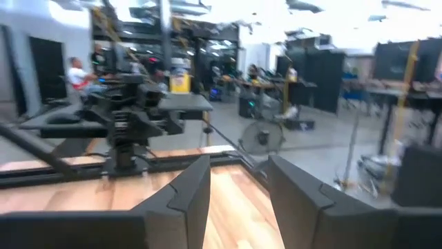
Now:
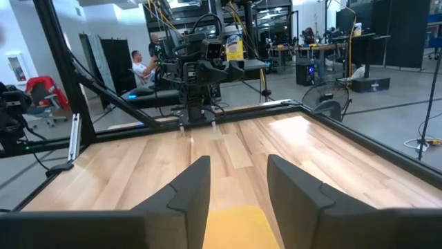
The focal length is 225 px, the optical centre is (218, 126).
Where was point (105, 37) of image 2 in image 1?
[36, 34]
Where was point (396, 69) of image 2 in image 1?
[319, 112]
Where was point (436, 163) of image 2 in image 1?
hidden
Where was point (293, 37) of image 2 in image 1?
[239, 70]
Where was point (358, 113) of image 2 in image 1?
[290, 151]
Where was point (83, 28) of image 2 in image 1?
[6, 18]
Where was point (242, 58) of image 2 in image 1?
[187, 92]
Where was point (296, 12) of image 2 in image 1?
[243, 49]
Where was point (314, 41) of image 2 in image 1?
[256, 78]
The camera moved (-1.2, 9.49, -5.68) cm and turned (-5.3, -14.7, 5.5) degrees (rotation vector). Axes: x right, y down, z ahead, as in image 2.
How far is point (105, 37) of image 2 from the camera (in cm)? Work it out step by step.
Match in image 1: (36, 34)
Lens distortion: small
Corrected for the turn = (36, 34) rotated by (5.3, 14.7, -5.5) degrees = (105, 39)
Disparity in y = 39 - 37 = 2 px, too small to triangulate
Depth ≈ 529.7 cm
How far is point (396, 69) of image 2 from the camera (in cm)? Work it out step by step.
Match in image 1: (319, 112)
Lens distortion: small
Corrected for the turn = (319, 112) rotated by (5.3, 14.7, -5.5) degrees = (398, 72)
Disparity in y = 72 - 69 = 3 px, too small to triangulate
Depth ≈ 534.0 cm
